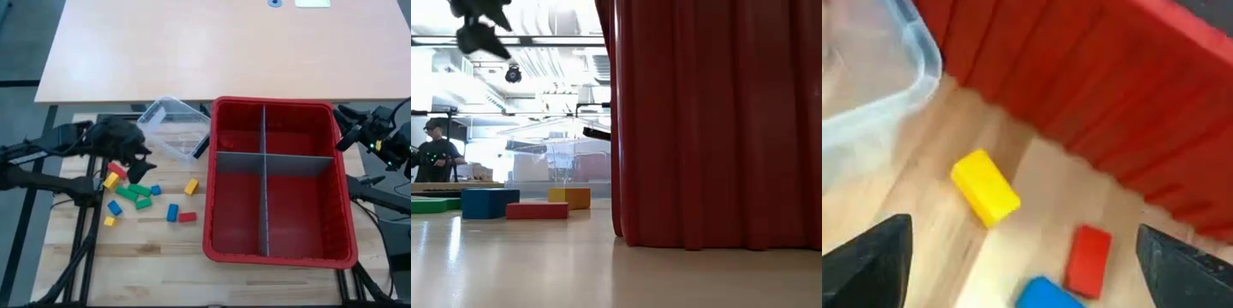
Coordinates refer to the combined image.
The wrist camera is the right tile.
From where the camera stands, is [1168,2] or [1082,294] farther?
[1082,294]

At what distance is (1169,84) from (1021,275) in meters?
0.197

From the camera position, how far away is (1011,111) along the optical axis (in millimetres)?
412

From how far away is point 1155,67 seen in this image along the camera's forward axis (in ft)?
0.916

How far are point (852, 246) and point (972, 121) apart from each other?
324 mm

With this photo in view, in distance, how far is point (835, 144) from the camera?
0.702 feet

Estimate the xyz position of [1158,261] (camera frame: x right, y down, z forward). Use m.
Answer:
(0.030, 0.025, 0.099)

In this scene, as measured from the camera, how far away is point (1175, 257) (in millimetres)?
92

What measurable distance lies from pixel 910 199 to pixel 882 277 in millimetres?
281

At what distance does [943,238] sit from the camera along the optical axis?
0.352m

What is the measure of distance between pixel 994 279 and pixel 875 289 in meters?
0.285

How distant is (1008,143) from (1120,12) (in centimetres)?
19.0

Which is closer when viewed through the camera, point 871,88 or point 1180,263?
point 1180,263

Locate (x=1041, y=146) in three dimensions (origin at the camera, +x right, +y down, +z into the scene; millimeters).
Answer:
(13, -7, 418)

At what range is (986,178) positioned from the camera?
35.4cm

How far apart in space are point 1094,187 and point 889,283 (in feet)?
1.134

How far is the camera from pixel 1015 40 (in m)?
0.322

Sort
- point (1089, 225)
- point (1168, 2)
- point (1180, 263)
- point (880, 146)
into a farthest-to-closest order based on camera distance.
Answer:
point (1089, 225) → point (880, 146) → point (1168, 2) → point (1180, 263)

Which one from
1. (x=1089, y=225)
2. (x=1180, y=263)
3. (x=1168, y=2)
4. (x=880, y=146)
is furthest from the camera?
(x=1089, y=225)

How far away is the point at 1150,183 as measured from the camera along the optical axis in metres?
0.405

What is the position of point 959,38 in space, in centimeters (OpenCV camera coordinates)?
(-5.9, -9.9, 35.2)

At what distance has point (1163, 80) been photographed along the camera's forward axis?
0.285 metres

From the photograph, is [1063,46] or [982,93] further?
[982,93]
